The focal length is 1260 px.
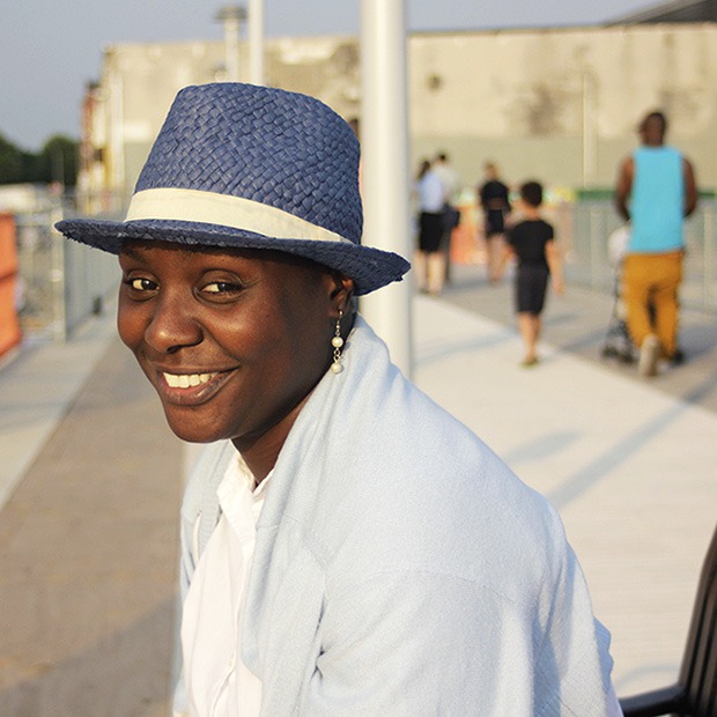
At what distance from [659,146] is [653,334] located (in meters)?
1.51

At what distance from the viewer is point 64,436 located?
8516 millimetres

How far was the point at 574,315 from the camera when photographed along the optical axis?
1591 centimetres

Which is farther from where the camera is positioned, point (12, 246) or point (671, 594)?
point (12, 246)

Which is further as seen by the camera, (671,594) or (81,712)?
(671,594)

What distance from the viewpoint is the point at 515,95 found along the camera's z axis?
157ft

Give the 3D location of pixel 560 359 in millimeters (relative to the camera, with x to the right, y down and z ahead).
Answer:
(1869, 5, 11625)

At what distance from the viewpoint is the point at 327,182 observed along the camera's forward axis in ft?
5.77

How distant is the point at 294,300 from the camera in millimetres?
1798

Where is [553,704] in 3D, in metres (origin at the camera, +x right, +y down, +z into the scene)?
(0.28, 0.50, 1.80)

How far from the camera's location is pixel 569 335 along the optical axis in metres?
13.5

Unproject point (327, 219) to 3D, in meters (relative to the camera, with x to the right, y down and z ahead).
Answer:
(-0.04, -0.20, 1.76)

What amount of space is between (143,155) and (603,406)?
40.1 m

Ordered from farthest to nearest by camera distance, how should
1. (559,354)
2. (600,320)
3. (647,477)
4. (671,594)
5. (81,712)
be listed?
(600,320) > (559,354) > (647,477) > (671,594) > (81,712)

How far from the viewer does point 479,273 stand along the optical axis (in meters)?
24.1

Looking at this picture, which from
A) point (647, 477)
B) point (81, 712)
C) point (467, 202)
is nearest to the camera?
point (81, 712)

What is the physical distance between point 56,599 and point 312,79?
44.0 metres

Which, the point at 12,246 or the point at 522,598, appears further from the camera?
the point at 12,246

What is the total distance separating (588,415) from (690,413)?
70cm

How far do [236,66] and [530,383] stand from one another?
14.4m

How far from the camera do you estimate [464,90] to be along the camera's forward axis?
47.8 m

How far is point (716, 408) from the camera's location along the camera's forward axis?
8797mm

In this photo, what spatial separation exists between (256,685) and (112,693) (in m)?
2.63
